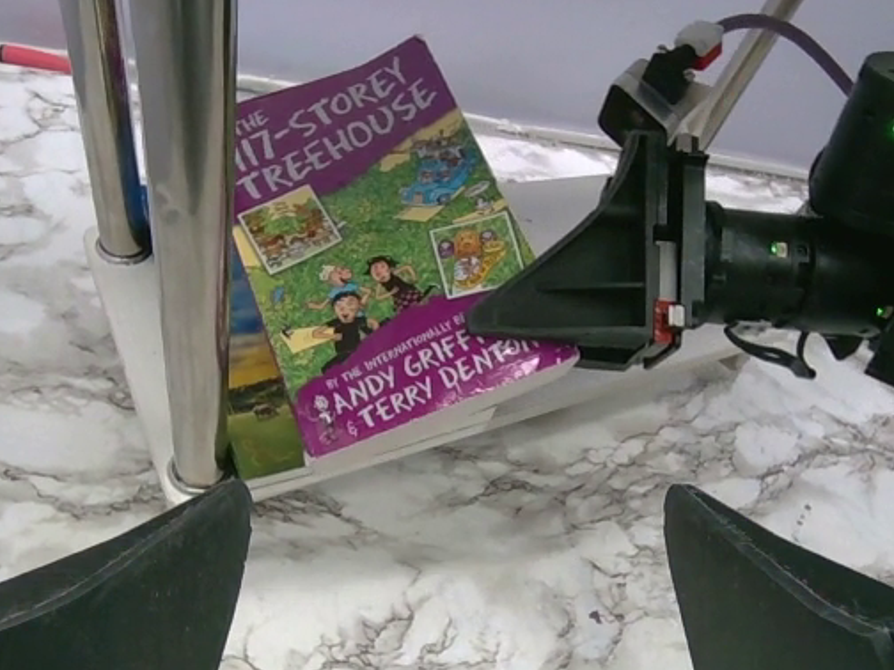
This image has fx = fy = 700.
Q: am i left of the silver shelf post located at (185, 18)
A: No
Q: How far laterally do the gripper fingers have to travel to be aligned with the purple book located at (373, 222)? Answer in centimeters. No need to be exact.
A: With respect to the gripper tips, the lateral displacement of the purple book located at (373, 222) is 5 centimeters left.
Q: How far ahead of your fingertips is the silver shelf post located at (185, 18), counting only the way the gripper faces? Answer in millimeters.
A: Along the tool axis, the silver shelf post located at (185, 18) sits beyond the tool tip by 99 millimeters.
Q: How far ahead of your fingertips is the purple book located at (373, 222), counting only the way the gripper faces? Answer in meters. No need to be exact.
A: In the gripper's forward direction, the gap from the tips to the purple book located at (373, 222) measures 0.21 meters.
